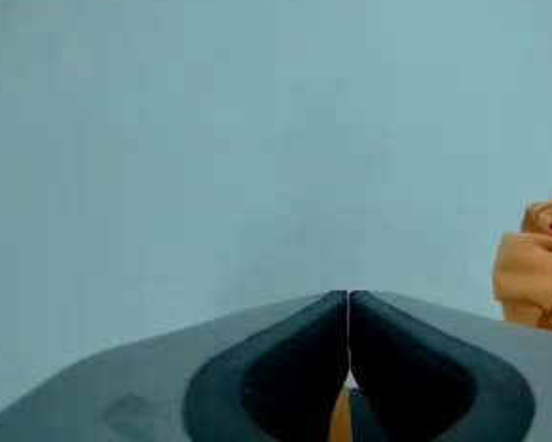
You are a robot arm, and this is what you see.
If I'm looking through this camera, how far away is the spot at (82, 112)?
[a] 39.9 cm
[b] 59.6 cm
b
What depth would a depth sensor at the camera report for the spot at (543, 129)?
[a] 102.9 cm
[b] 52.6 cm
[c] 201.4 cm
b
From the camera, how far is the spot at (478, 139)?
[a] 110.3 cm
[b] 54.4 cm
b
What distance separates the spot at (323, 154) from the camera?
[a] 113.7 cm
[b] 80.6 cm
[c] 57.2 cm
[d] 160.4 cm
c
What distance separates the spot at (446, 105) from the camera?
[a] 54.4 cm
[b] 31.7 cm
a
